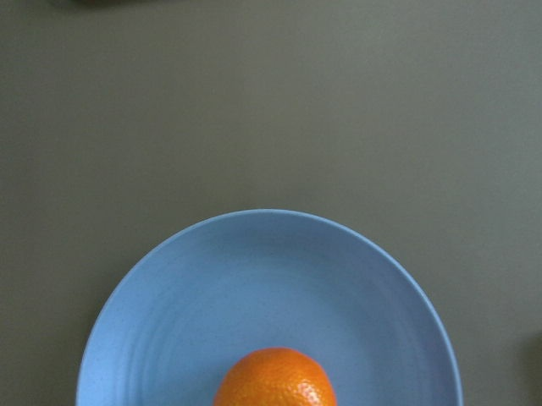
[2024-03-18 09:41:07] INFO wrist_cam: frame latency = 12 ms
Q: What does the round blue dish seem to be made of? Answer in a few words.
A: Probably plastic
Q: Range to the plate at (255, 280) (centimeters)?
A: 26.6 centimeters
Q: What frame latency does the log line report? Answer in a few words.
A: 12 ms
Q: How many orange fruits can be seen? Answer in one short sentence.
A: There is one orange fruit.
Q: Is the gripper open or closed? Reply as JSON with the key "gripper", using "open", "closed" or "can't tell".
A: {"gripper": "can't tell"}
